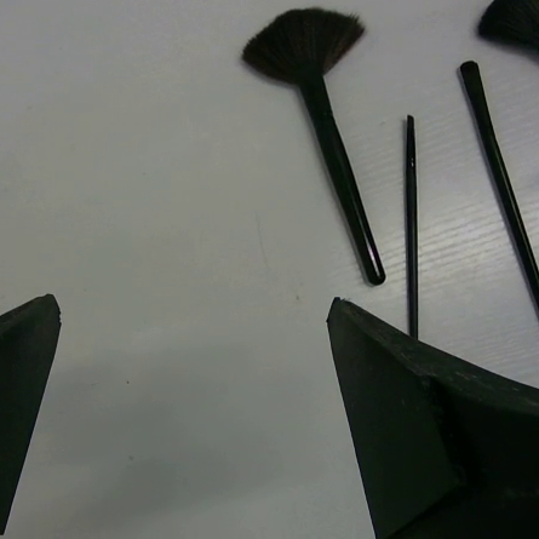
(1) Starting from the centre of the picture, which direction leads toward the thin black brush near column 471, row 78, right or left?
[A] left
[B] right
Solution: [B]
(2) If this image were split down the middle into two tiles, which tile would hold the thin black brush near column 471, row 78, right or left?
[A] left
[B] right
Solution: [B]
